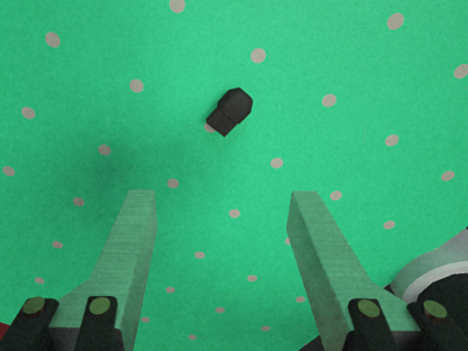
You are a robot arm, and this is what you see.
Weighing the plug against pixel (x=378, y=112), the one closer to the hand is the plug.
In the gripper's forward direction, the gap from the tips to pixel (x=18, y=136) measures 12 centimetres.
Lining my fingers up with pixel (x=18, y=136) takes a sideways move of 15 centimetres to the left.
